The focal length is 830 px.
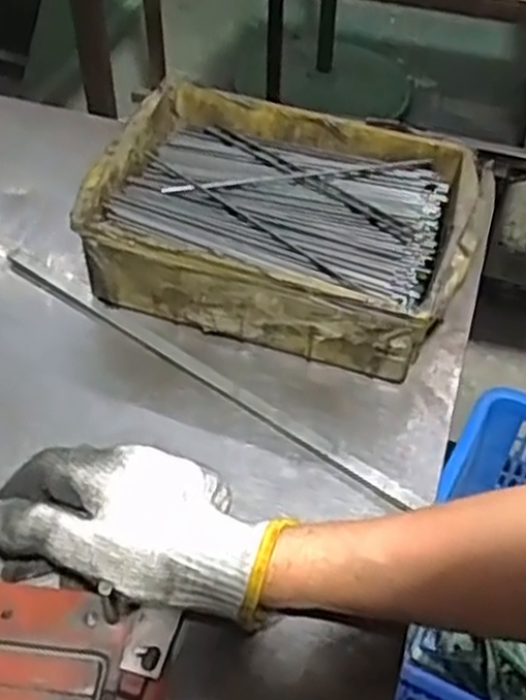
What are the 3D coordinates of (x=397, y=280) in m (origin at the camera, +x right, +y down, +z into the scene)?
(0.087, -0.045, 0.536)

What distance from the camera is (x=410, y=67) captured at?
2.136 metres

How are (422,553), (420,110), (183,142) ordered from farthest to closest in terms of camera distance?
(420,110), (183,142), (422,553)

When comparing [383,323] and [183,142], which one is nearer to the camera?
[383,323]

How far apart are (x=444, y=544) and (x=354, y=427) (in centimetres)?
14.7

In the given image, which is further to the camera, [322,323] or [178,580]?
[322,323]

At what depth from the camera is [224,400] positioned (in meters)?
0.529

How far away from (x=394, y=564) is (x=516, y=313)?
1.201 metres

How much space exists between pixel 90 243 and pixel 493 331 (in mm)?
1103

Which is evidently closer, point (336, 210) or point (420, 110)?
point (336, 210)

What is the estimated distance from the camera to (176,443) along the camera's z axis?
1.667 ft

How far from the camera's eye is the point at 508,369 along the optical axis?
147.1cm

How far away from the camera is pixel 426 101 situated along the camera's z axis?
6.695 ft

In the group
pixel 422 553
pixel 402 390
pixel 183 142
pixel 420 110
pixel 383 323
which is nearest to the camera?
pixel 422 553

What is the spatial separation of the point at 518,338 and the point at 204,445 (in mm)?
1104

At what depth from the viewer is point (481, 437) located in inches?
43.24

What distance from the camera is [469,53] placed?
2.043m

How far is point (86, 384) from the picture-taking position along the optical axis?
1.749ft

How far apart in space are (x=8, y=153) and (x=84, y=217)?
0.217 meters

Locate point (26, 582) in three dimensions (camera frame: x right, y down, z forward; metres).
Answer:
(-0.123, 0.121, 0.441)

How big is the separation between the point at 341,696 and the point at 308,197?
31.8 cm

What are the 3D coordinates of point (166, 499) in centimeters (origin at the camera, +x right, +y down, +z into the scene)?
(-4.7, 7.3, 41.3)

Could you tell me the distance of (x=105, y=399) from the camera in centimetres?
52.8
